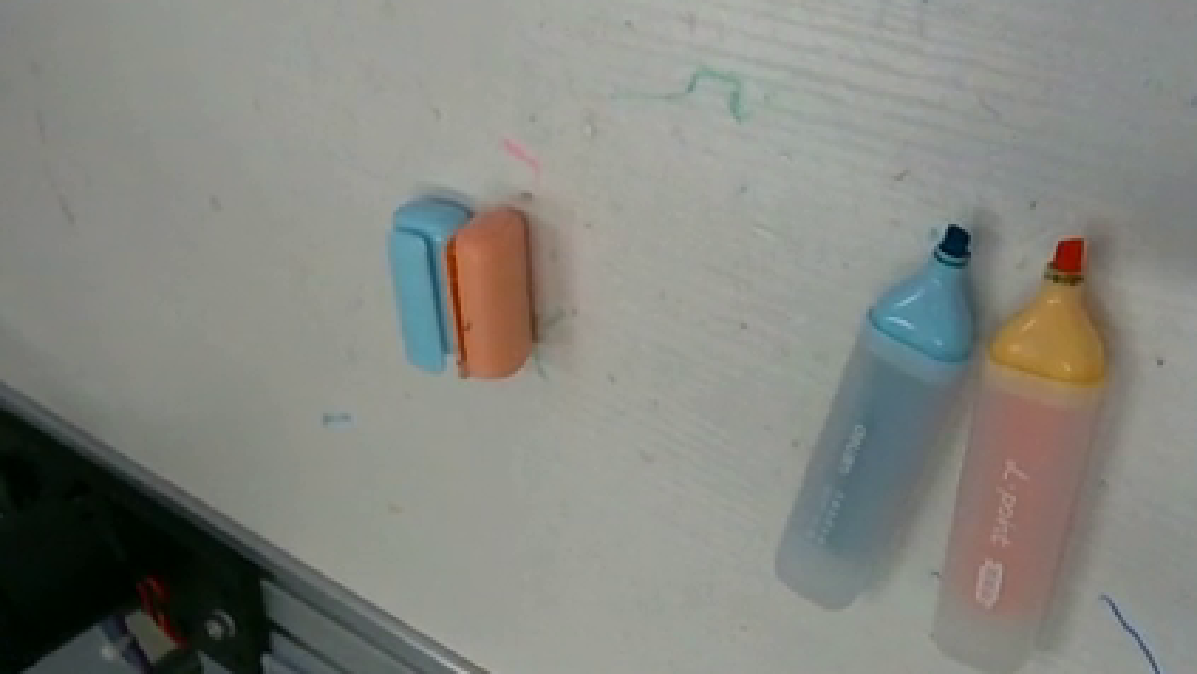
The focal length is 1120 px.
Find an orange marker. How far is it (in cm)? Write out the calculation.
Location: (1048, 363)
Opposite edges: (970, 440), (1086, 467)
Size in pixels = sqrt((1086 - 970)^2 + (467 - 440)^2) = 119 px
True size ≈ 2.4 cm
Depth = focal length * true size / size in pixels = 1120 * 2.4 / 119 = 22.6 cm
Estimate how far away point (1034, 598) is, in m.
0.246
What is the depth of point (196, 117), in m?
0.348
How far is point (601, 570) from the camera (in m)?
0.343
